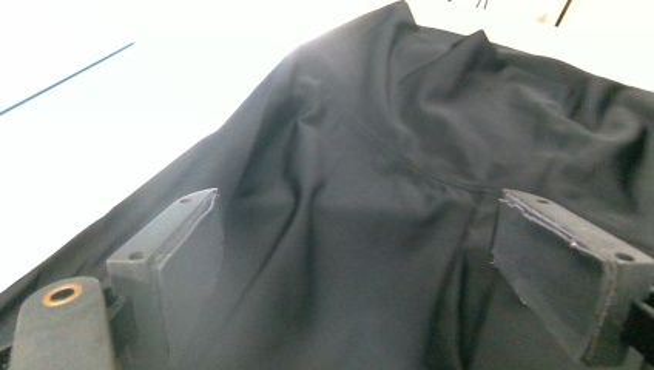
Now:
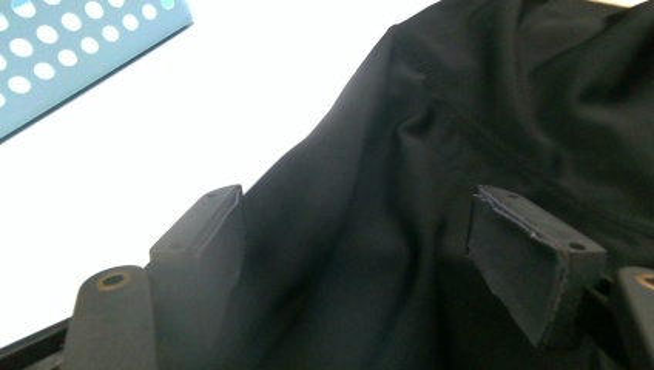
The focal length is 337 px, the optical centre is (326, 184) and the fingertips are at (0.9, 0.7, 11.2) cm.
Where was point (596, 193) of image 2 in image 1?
[430, 162]
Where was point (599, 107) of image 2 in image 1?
[438, 104]
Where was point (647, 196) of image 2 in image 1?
[464, 162]
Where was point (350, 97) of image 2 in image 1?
[261, 96]
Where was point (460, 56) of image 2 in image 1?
[348, 67]
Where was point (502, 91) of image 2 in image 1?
[378, 93]
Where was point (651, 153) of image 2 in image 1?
[469, 133]
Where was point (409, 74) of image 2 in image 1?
[308, 80]
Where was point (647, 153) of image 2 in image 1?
[467, 133]
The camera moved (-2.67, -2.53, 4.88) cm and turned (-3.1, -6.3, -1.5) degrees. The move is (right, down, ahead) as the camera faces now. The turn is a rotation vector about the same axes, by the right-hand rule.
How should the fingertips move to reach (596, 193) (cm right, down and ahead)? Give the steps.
Match in image 1: (430, 162)
Lens distortion: small
Corrected for the turn = (430, 162) rotated by (3.1, 6.3, 1.5) degrees = (474, 146)
Disparity in x = 474 − 596 = -122 px
Pixels from centre = 474 − 326 = 148 px
Depth = (focal length × move right − pixels from centre × move ahead) ÷ disparity = (337 × (-2.67) − 148 × 4.88) ÷ (-122) = (-899.79 − 722.24) ÷ (-122) = -1622.03 ÷ (-122) = 13.3 cm
Right of the camera ≈ 10.8 cm
Down from the camera ≈ 0.4 cm
From the fingertips = (right, down, depth) − fingertips = (10.8, 0.4, 13.3) − (0.9, 0.7, 11.2) = (9.9, -0.3, 2.1) cm
Between the fingers? no
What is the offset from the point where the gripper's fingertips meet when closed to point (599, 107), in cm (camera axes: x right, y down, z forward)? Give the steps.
Match in image 1: (438, 104)
Lens distortion: small
Corrected for the turn = (438, 104) rotated by (3.1, 6.3, 1.5) degrees = (485, 84)
Disparity in x = 485 − 599 = -114 px
Pixels from centre = 485 − 326 = 159 px
Depth = (focal length × move right − pixels from centre × move ahead) ÷ disparity = (337 × (-2.67) − 159 × 4.88) ÷ (-114) = (-899.79 − 775.92) ÷ (-114) = -1675.71 ÷ (-114) = 14.7 cm
Right of the camera ≈ 12.1 cm
Down from the camera ≈ -3.4 cm
From the fingertips = (right, down, depth) − fingertips = (12.1, -3.4, 14.7) − (0.9, 0.7, 11.2) = (11.2, -4.1, 3.5) cm
Between the fingers? no
